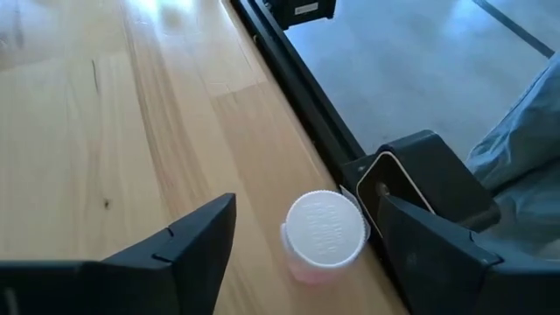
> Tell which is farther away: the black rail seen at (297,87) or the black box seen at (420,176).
The black rail
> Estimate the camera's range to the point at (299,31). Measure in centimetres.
150.5 cm
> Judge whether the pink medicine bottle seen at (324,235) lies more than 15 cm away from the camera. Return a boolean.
False
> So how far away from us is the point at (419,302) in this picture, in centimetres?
8.0 cm
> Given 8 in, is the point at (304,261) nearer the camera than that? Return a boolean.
True
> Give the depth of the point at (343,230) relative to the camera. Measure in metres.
0.092 m
